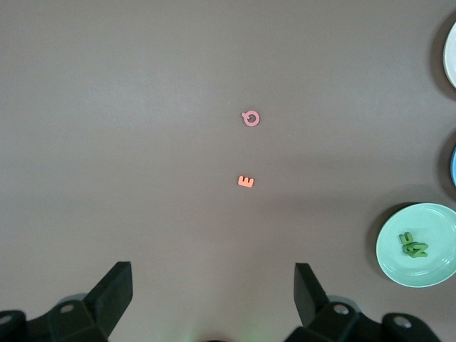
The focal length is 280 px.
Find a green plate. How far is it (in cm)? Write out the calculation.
Location: (429, 221)
Edge pixels: (416, 204), (416, 287)
Span in pixels = 287 − 204 = 83 px
Real span ≈ 19.1 cm
Depth = focal length × real span ÷ span in pixels = 280 × 19.1 ÷ 83 = 64.4 cm
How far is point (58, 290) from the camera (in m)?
0.688
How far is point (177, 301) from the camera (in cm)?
68.0
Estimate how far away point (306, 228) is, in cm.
63.4
